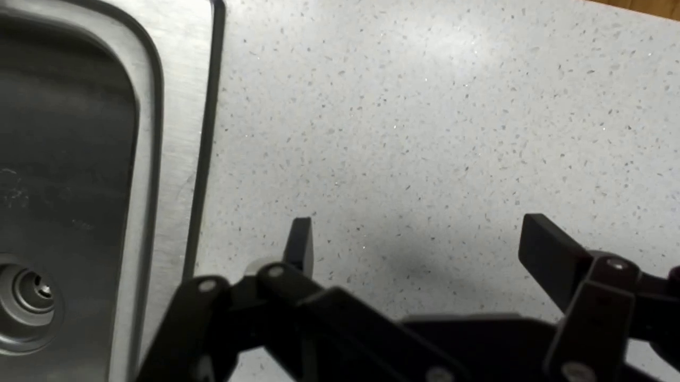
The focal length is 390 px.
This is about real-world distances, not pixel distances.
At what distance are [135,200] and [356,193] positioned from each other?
0.489ft

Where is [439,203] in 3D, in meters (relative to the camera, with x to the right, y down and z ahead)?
(0.064, 0.012, 0.260)

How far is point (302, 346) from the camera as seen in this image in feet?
0.319

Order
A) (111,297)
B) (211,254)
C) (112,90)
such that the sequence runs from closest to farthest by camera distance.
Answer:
(211,254) < (112,90) < (111,297)

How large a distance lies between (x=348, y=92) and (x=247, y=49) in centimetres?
6.9

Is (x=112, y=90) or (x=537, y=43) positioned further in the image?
(x=112, y=90)

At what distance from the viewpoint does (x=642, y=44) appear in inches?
9.51

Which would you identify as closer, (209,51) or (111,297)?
(209,51)

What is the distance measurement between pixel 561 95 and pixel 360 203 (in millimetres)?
146

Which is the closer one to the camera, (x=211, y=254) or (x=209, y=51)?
(x=209, y=51)

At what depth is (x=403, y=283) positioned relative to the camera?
26.9 cm

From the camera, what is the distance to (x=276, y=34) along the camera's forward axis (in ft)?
0.793

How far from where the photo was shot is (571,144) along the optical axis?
25.2 centimetres

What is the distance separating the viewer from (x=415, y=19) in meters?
0.240

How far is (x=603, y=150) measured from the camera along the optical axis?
0.253 meters

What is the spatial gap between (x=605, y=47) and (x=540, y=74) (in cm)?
4.3

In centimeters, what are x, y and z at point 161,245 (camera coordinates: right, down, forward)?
(-12.4, 4.0, 26.3)

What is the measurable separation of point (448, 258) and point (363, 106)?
4.65 inches

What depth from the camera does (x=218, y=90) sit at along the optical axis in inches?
9.75

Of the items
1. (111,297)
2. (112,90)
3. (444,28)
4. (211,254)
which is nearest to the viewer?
(444,28)

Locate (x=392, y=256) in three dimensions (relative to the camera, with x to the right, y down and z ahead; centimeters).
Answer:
(3.3, 4.8, 26.6)

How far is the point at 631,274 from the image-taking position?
10.8cm

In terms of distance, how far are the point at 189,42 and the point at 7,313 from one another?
418 millimetres
